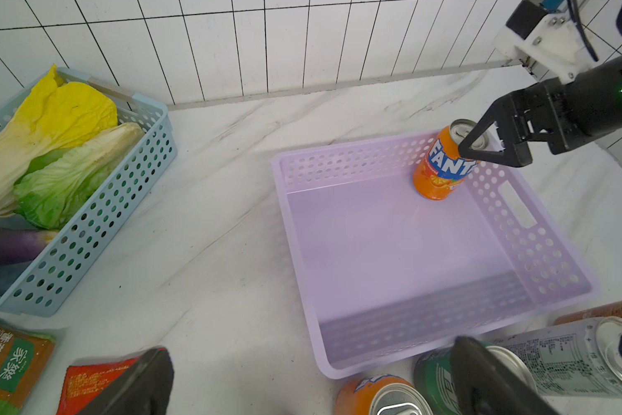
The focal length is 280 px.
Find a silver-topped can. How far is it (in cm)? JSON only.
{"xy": [595, 356], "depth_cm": 22.3}
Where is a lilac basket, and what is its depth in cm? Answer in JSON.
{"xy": [412, 269], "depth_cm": 39.1}
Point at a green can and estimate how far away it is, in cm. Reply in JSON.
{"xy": [432, 380], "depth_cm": 28.2}
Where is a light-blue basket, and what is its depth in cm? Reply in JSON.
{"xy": [30, 287], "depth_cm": 29.0}
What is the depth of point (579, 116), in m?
0.22
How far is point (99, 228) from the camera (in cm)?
35.4
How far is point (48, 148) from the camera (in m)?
0.37
